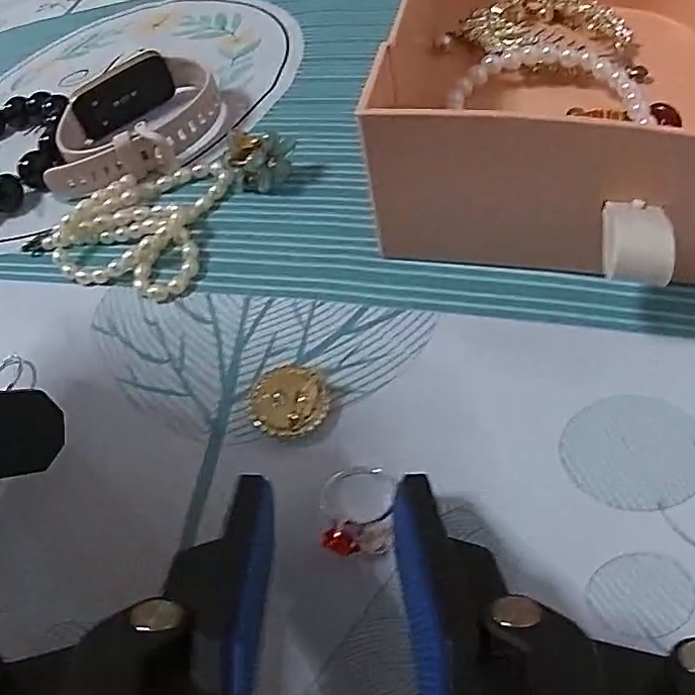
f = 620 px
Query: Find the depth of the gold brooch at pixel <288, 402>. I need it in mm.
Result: I'd say 144 mm.
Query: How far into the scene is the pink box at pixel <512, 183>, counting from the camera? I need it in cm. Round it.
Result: Roughly 14 cm from the viewpoint.
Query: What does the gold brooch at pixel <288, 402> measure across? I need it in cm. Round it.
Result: Around 2 cm, I'd say.
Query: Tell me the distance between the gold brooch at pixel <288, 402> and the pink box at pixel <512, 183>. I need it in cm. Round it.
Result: My estimate is 7 cm.
